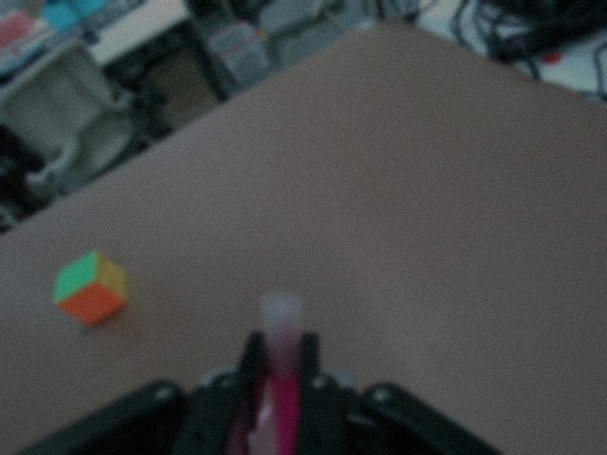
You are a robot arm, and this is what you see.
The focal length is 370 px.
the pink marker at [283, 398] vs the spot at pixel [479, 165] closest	pink marker at [283, 398]
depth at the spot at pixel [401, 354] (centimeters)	32
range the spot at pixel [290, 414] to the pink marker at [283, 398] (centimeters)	1
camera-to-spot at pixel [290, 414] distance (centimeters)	16
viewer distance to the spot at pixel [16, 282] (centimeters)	63
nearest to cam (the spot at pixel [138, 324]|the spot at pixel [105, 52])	spot at pixel [138, 324]
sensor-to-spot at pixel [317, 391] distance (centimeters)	11
